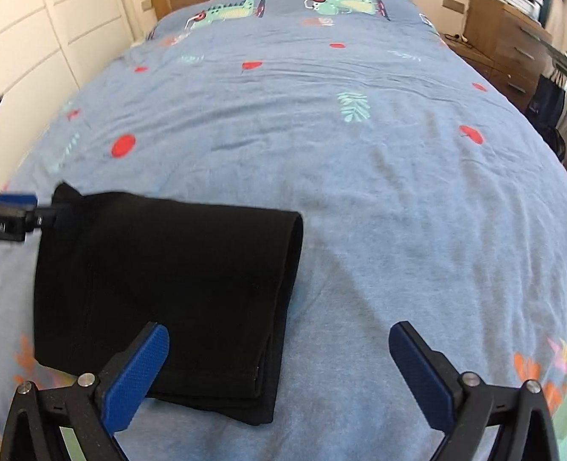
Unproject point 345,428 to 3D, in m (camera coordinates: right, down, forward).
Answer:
(0.045, 0.138, 0.141)

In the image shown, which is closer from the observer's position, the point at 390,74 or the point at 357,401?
the point at 357,401

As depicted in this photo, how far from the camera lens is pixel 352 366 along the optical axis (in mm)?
164

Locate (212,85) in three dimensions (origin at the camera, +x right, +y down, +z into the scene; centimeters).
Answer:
(-12.7, -26.7, 41.3)

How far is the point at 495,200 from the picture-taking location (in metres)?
0.235

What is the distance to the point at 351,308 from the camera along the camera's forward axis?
18.7cm

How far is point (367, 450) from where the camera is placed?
13.0 centimetres

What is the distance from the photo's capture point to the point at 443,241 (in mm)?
212

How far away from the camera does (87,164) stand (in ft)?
1.086

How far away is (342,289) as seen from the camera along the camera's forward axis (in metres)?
0.195

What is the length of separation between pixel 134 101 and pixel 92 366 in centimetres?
49.2

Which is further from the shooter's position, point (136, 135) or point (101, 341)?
point (136, 135)

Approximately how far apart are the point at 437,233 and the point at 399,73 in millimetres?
407

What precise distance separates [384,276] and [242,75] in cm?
42.9

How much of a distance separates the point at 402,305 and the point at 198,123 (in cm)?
34.3

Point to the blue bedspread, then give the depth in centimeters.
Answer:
(393, 183), 25.4 centimeters

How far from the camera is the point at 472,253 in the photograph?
203 mm

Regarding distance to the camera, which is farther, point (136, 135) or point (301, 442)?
point (136, 135)
